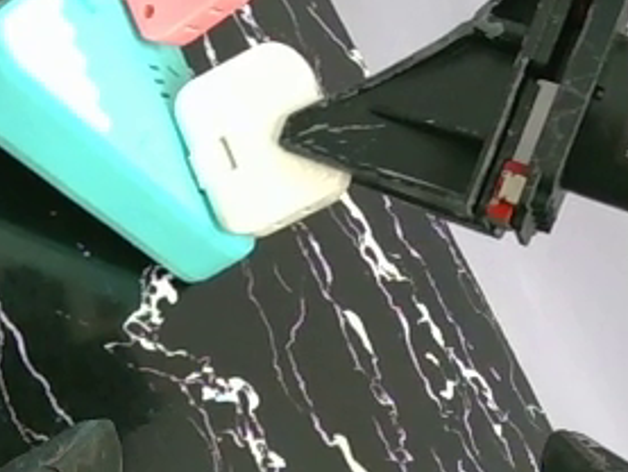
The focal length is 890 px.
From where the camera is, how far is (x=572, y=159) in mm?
299

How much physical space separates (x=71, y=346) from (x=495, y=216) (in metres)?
0.16

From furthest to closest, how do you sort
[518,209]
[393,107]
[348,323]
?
[348,323]
[393,107]
[518,209]

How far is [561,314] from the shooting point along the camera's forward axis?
1.972 feet

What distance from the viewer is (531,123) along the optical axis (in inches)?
11.64

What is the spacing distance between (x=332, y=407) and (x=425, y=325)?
113mm

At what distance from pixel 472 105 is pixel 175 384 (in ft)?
0.51

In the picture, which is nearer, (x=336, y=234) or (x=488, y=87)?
(x=488, y=87)

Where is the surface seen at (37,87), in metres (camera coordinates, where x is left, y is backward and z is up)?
(0.089, -0.295, 0.047)

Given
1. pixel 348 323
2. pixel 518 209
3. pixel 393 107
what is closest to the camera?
pixel 518 209

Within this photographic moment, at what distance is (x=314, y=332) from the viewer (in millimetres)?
429

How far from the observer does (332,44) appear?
22.28 inches

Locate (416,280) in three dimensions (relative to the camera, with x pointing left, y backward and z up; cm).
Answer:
(-6.1, -52.4, -2.7)

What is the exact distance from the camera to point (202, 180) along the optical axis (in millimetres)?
348

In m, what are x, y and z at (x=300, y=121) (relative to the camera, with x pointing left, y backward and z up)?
(0.005, -0.331, 0.041)

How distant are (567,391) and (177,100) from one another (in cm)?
37.9

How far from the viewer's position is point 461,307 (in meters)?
0.55

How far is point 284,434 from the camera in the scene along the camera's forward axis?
1.256 ft

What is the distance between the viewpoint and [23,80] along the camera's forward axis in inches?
11.47

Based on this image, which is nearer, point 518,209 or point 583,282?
point 518,209

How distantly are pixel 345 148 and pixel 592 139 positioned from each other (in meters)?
0.09

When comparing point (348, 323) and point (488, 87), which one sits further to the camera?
point (348, 323)

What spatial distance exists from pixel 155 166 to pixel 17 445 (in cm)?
11.0
